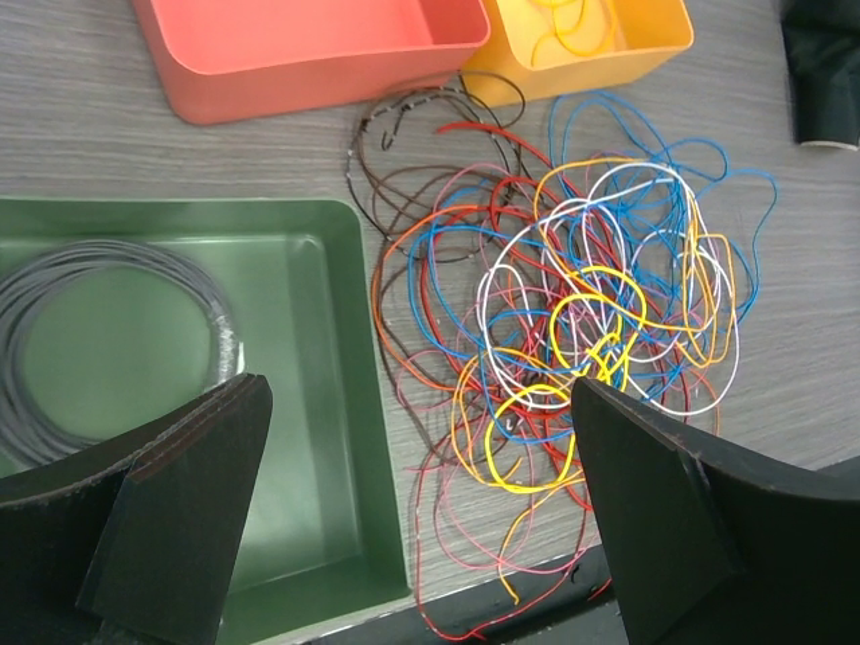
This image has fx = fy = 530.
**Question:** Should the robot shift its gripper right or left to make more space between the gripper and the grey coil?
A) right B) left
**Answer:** A)

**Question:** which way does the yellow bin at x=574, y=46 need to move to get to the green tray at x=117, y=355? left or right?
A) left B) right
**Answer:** A)

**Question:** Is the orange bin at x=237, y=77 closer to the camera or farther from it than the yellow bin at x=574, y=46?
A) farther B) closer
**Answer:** B)

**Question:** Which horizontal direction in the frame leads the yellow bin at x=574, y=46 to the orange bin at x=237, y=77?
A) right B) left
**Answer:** B)

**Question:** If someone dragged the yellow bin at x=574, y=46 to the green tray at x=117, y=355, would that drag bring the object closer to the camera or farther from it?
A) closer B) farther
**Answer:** A)

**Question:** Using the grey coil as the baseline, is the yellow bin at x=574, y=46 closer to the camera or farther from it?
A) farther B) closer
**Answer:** A)

